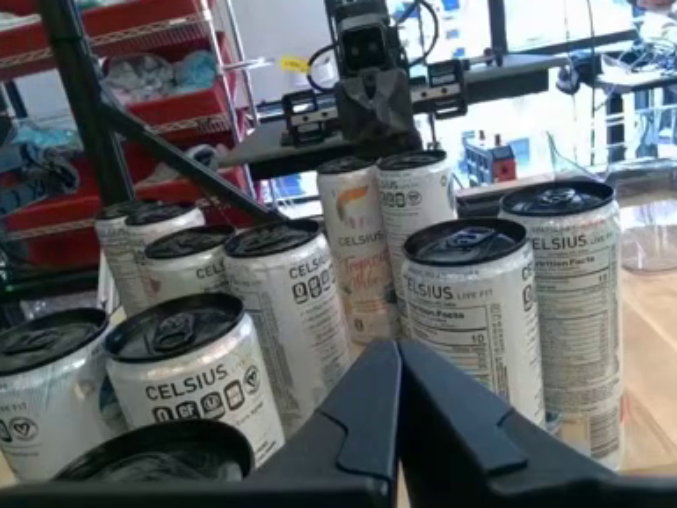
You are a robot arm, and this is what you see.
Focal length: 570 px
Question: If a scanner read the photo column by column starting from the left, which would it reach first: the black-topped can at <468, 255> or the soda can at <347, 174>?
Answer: the soda can

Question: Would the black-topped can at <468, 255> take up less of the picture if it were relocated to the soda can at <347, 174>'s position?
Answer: yes

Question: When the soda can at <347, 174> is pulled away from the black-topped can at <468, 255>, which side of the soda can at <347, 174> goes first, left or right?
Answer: left

